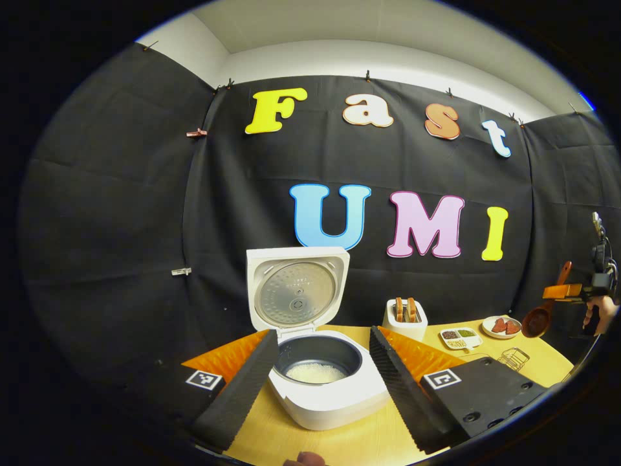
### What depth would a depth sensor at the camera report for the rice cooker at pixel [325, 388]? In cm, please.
27.0 cm.

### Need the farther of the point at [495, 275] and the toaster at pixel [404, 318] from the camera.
The point at [495, 275].

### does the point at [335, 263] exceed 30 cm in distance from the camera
Yes.

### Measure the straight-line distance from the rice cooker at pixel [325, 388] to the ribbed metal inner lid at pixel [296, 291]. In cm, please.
25.6 cm.

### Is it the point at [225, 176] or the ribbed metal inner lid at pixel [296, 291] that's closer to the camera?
The ribbed metal inner lid at pixel [296, 291].

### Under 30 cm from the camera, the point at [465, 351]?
No.

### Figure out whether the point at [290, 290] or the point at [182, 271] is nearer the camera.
The point at [290, 290].

